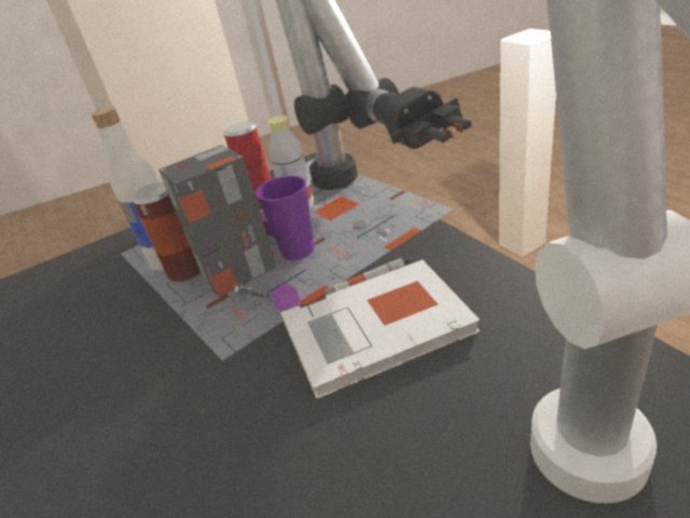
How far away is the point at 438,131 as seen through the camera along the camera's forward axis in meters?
0.585

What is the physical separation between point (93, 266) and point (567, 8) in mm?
754

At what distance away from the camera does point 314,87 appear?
0.788 metres

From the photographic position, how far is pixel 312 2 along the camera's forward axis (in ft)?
2.409

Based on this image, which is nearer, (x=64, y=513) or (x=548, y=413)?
(x=548, y=413)

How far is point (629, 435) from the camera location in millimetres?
371

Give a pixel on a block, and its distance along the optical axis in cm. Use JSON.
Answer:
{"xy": [285, 297], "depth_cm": 61.1}

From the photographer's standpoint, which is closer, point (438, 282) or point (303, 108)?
point (438, 282)

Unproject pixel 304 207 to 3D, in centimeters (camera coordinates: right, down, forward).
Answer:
(-5.3, -6.8, 67.4)

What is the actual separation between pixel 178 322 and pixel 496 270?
403 mm

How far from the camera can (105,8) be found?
1.277 m

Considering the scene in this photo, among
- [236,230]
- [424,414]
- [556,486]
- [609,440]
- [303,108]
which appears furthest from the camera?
[303,108]

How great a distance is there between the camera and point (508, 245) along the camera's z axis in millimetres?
2171

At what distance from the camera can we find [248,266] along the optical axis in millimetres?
679

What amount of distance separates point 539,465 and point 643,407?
0.378 feet

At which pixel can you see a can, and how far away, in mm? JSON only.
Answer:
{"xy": [165, 232], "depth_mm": 665}

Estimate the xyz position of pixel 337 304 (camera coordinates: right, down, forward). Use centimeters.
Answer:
(-0.8, 5.3, 59.4)

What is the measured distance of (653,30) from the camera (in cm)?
24.7

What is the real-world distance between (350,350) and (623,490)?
26.4 centimetres

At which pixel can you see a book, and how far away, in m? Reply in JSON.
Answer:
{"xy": [375, 326], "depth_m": 0.554}

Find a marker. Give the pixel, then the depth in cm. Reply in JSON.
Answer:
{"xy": [369, 275], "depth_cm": 64.0}
